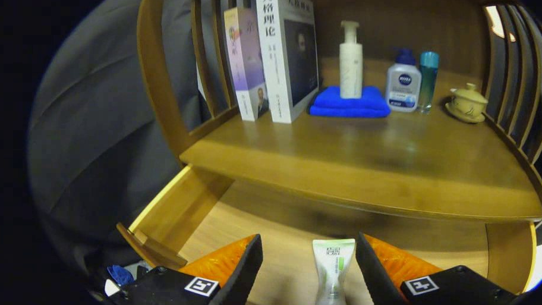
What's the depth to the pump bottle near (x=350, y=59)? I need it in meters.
~0.29 m

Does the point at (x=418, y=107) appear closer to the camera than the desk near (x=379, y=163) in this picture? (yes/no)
No

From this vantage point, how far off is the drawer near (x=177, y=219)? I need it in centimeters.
~27 cm

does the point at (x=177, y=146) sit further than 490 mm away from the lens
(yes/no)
No

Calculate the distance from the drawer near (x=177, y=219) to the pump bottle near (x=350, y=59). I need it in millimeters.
~424 mm

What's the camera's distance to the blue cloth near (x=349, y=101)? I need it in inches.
~12 in

